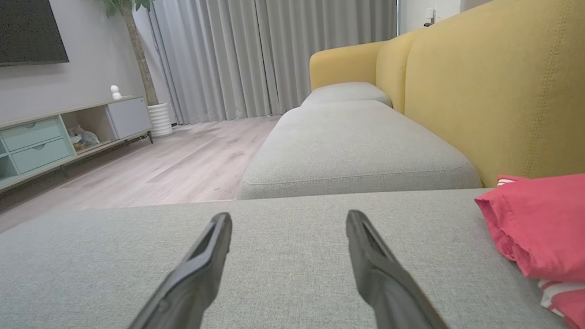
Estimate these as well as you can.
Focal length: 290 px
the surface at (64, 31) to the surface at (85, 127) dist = 82.4 cm
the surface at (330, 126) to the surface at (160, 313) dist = 90.3 cm
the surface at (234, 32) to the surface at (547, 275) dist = 385.8 cm
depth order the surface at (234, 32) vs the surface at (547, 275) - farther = the surface at (234, 32)
